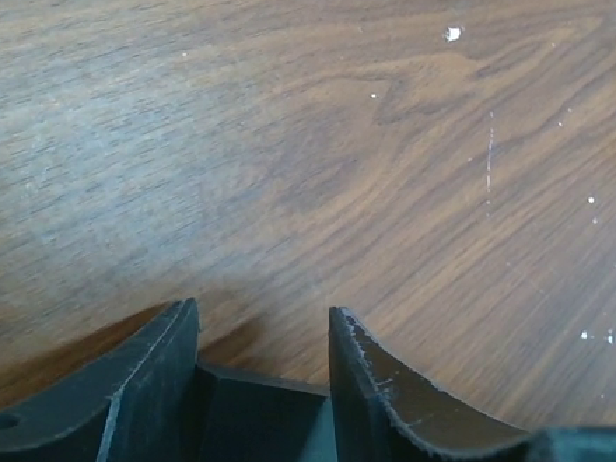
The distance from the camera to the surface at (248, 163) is 6 inches.
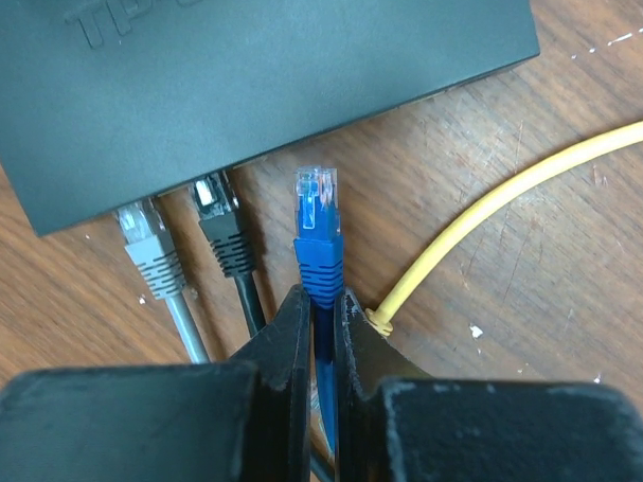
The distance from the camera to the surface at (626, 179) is 5 inches.
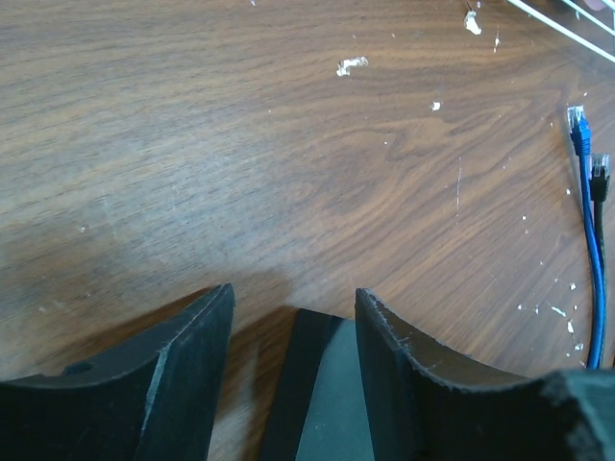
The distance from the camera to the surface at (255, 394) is 6 inches.
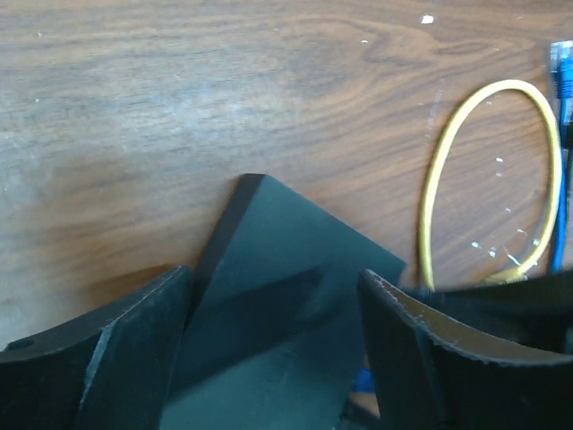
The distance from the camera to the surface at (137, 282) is 6 inches.
